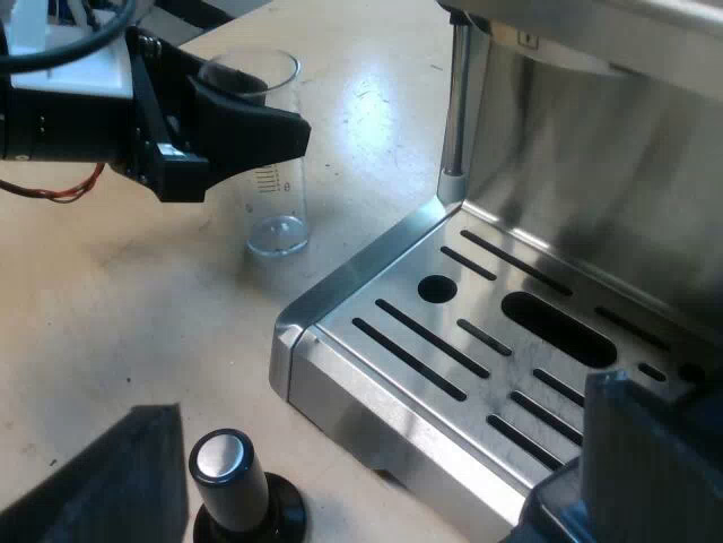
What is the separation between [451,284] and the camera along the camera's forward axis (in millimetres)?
333

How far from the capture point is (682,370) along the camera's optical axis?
29.3 cm

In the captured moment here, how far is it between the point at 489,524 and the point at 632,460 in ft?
0.62

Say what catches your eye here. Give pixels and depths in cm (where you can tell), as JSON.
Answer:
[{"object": "glass", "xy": [275, 199]}, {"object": "metal-topped black knob", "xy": [233, 476], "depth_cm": 25.7}]

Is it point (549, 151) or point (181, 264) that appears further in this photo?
point (181, 264)

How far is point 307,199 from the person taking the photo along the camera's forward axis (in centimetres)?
47.1

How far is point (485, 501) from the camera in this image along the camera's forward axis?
26.6cm

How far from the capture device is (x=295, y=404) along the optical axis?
34.1 cm

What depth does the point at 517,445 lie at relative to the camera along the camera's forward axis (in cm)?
27.4

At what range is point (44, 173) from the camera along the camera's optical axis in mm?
508

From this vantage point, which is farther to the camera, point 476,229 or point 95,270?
point 95,270

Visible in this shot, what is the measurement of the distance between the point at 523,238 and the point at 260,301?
6.24 inches

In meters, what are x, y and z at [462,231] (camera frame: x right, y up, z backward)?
(0.047, 0.027, -0.358)

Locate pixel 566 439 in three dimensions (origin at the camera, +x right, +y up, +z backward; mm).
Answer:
(77, -61, -275)

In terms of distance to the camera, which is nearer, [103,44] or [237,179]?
[103,44]

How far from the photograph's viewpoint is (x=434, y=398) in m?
0.29

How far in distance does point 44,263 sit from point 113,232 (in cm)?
4.6

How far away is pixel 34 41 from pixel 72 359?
175mm
